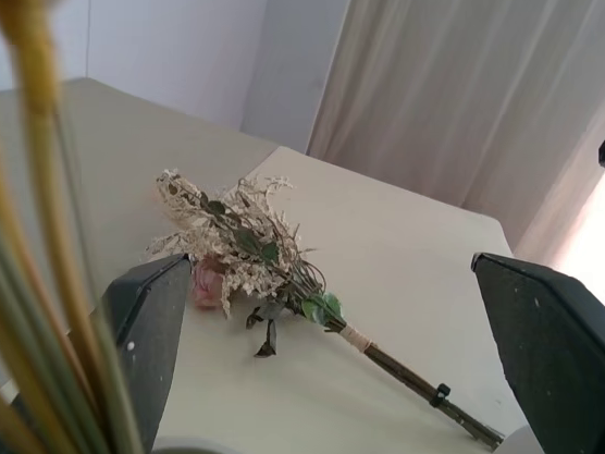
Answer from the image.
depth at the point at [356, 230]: 54.9 cm.
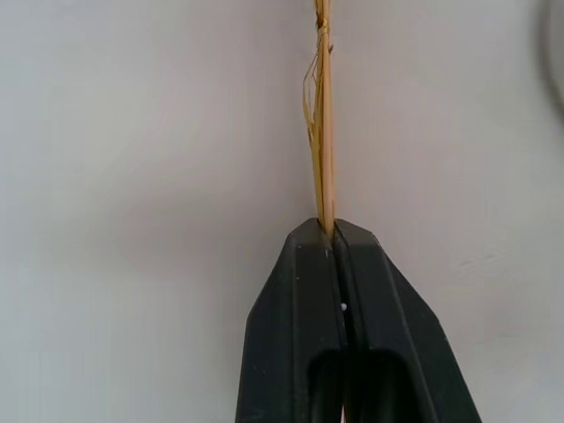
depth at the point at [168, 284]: 10.5 cm.
